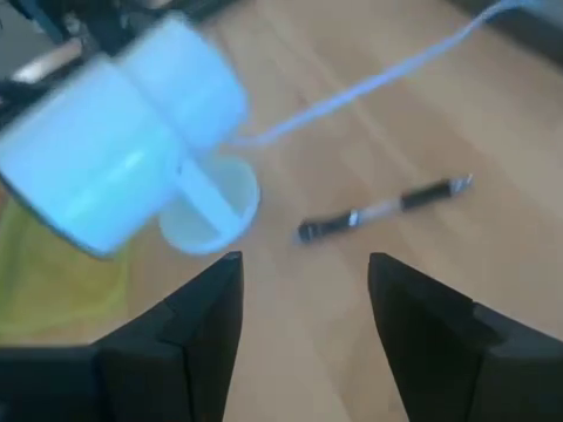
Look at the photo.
1. Gripper's trailing side when heading for the lamp, camera view: right or left?
Right
2. If an object sitting exactly at the photo's centre swapped places with the lamp, which way would that object move, left or right?
Left
